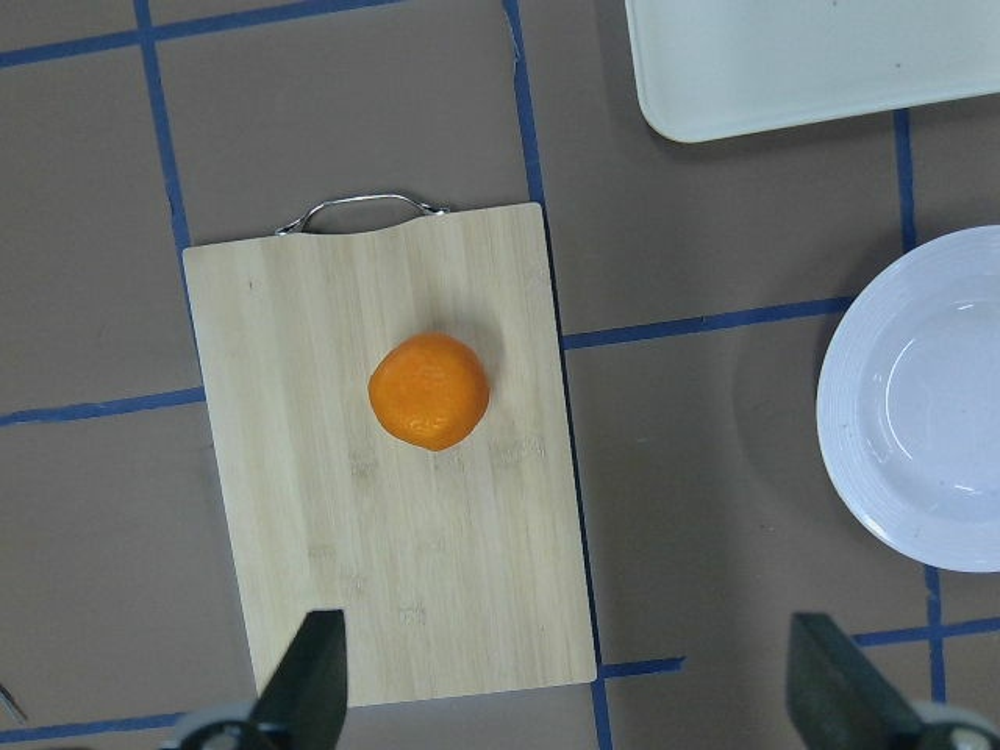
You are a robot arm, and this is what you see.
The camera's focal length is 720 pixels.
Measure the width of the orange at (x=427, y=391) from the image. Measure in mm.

73 mm.

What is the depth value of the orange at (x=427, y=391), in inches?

16.9 in.

